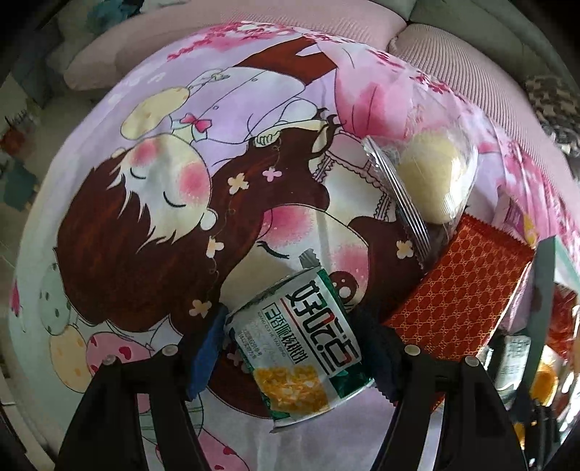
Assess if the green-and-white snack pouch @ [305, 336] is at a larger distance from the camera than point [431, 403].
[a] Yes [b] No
[a]
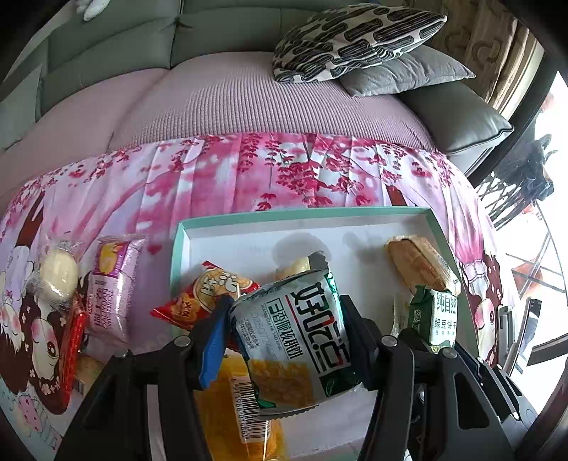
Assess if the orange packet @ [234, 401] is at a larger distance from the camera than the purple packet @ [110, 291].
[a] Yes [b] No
[b]
